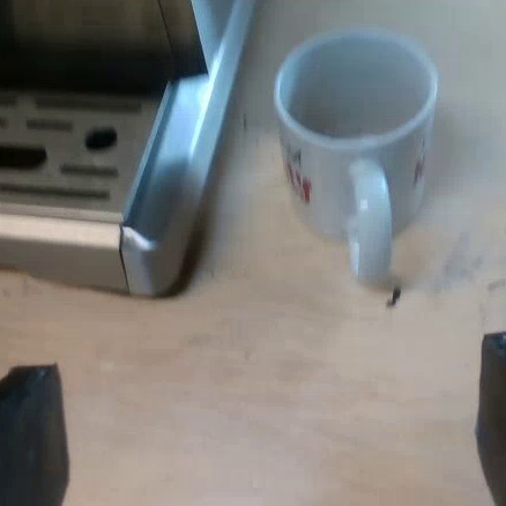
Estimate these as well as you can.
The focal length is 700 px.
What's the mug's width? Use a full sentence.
A gripper closing on the mug needs an opening of about 0.080 metres.
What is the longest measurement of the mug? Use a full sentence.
Measured along its longest side, the mug is about 0.115 metres.
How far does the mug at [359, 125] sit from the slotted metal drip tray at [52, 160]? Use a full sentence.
Between the slotted metal drip tray and the mug, the distance is 0.180 metres.
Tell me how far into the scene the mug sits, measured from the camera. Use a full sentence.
From where the picture was taken, the mug is about 0.423 metres away.
